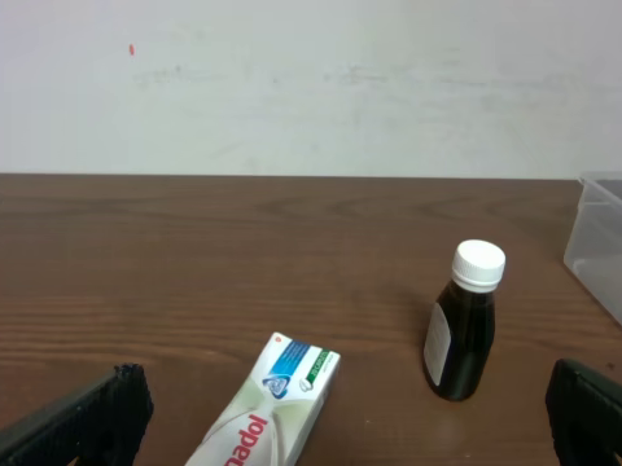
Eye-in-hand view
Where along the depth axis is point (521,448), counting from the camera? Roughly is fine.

258 millimetres

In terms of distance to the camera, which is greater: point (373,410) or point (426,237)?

Point (426,237)

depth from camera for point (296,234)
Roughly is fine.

486 millimetres

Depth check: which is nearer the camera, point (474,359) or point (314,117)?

Point (474,359)

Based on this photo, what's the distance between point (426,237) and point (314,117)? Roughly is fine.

233 millimetres

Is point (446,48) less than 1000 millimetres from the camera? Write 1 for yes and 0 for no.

1

